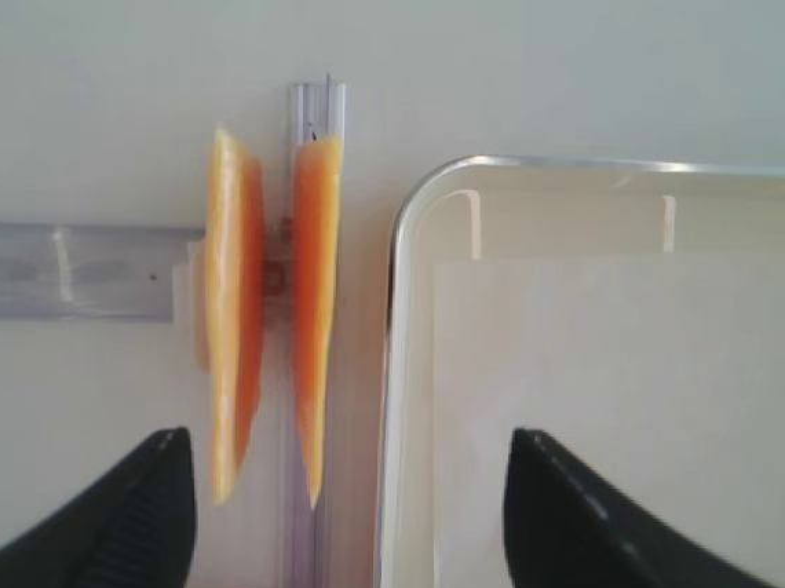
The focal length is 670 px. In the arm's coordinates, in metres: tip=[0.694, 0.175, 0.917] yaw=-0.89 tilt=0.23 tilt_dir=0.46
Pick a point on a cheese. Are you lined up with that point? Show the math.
Cheese: pixel (234, 311)
Going straight down, the gripper lands at: (339, 390)
Gap right in the image ≈ -0.024 m
Gap up in the image ≈ 0.021 m
Image right, in the arm's axes = (cos(yaw), sin(yaw)) = (cos(-0.89), sin(-0.89)) = (0.629, -0.777)
Image up, in the arm's axes = (-sin(yaw), cos(yaw)) = (0.777, 0.629)
Move = gap right · image right + gap up · image up = -0.024 · (0.629, -0.777) + 0.021 · (0.777, 0.629) = (0.001, 0.032) m
Target = tip + move = (0.694, 0.175) + (0.001, 0.032) = (0.695, 0.207) m
Distance to move = √(0.001² + 0.032²) = 0.032 m
Lined up (within 0.02 m)? 0.032 ≥ 0.02, so no
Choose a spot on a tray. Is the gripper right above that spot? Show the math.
Tray: pixel (566, 172)
Going straight down, the gripper lands at: (339, 390)
Gap right in the image ≈ 0.081 m
Gap up in the image ≈ 0.054 m
Image right, in the arm's axes = (cos(yaw), sin(yaw)) = (cos(-0.89), sin(-0.89)) = (0.629, -0.777)
Image up, in the arm's axes = (-sin(yaw), cos(yaw)) = (0.777, 0.629)
Move = gap right · image right + gap up · image up = 0.081 · (0.629, -0.777) + 0.054 · (0.777, 0.629) = (0.093, -0.029) m
Target = tip + move = (0.694, 0.175) + (0.093, -0.029) = (0.787, 0.146) m
Distance to move = √(0.093² + (-0.029)²) = 0.097 m
Lined up (within 0.02 m)? 0.097 ≥ 0.02, so no
